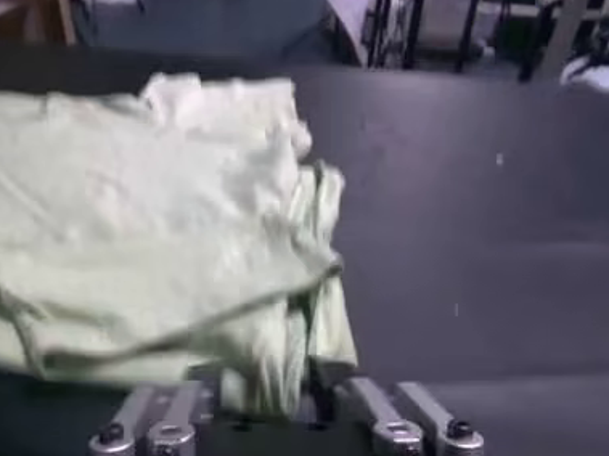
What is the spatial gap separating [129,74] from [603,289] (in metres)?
0.526

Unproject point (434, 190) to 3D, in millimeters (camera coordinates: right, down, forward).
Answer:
(104, -30, 446)

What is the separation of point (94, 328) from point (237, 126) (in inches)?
11.44

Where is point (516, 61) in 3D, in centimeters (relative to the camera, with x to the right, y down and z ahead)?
(132.5, -104.7, 355.4)

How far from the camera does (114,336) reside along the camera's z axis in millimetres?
255

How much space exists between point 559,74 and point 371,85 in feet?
4.085

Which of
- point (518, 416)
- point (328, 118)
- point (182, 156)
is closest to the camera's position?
point (518, 416)

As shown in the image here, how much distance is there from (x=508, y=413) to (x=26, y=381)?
23.7 cm

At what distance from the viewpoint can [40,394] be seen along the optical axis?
23.7 cm

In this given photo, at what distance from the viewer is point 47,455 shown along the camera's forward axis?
215 mm

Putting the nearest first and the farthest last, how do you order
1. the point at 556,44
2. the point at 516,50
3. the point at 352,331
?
1. the point at 352,331
2. the point at 556,44
3. the point at 516,50

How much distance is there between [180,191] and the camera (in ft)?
1.250

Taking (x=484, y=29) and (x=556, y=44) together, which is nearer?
(x=556, y=44)

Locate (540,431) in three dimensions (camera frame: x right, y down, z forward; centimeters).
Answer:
(11.2, 9.7, 26.2)

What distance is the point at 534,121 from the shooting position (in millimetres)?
575

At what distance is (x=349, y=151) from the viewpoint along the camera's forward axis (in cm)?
49.0

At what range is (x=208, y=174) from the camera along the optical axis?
1.328ft

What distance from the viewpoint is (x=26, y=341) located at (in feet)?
0.800

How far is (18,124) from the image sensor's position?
46.1 cm

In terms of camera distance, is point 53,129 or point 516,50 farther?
point 516,50

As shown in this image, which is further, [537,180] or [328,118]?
[328,118]

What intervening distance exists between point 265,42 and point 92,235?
352.8cm

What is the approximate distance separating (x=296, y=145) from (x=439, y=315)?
0.215 metres
